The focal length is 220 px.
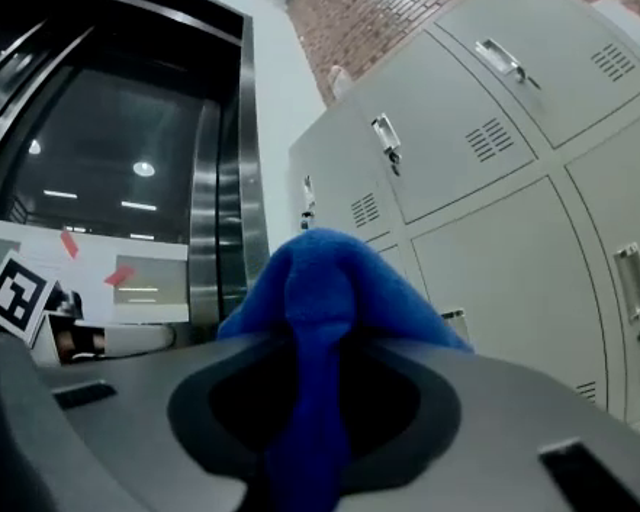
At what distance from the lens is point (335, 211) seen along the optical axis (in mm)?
549

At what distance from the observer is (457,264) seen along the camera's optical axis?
335mm

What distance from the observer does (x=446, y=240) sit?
349mm

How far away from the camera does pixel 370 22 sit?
87.3 cm

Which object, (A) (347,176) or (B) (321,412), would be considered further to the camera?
(A) (347,176)

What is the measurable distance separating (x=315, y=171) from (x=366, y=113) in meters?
0.221

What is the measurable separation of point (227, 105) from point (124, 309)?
885 millimetres

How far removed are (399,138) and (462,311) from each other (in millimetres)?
357

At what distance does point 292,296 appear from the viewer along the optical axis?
0.098m

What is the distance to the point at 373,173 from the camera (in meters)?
0.461

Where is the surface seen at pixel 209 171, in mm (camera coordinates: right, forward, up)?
(-430, 750, 315)

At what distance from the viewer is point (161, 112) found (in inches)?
25.79

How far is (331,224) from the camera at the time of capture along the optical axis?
561 millimetres

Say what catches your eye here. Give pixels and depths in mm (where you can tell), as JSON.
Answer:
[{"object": "lockers", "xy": [534, 186]}, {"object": "cloth", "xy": [324, 285], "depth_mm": 96}]

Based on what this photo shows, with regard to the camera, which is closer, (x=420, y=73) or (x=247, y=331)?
(x=247, y=331)

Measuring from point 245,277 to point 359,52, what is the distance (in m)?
1.394

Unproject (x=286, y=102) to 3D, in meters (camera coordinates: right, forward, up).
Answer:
(-0.167, 0.907, 0.752)

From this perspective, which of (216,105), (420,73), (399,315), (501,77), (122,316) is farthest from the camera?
(216,105)
